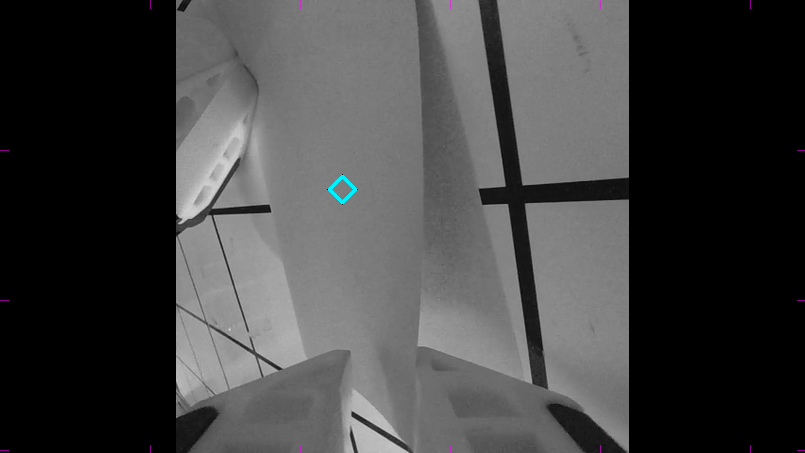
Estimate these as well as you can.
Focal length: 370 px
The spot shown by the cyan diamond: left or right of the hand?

Left

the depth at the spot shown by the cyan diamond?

0.124 metres

